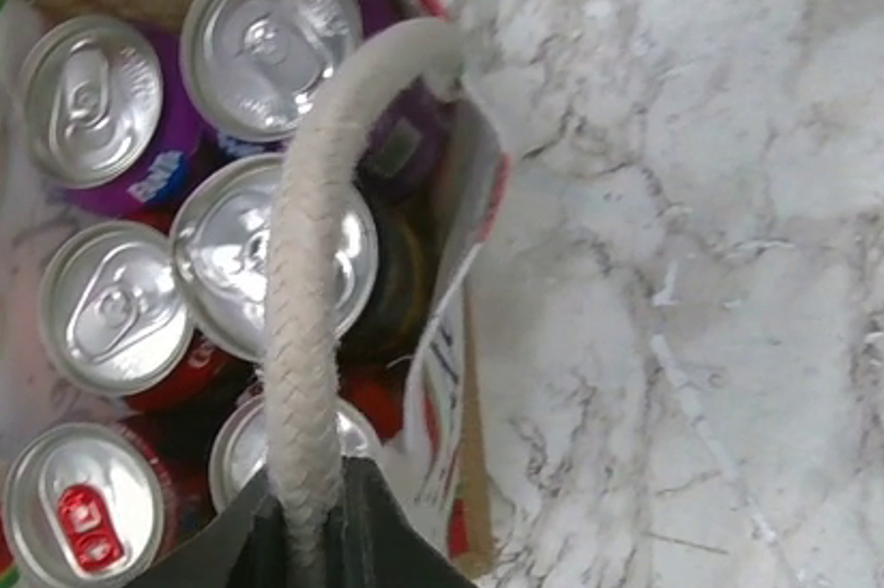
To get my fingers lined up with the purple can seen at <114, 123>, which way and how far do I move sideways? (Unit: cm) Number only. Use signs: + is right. -6.7
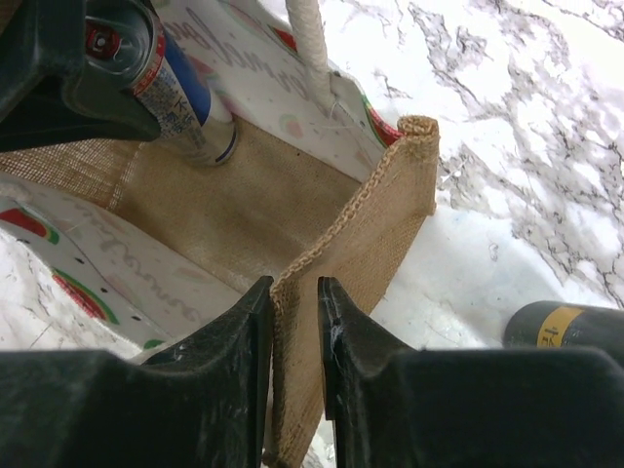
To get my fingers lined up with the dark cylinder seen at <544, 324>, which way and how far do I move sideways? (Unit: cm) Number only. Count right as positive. 13.1
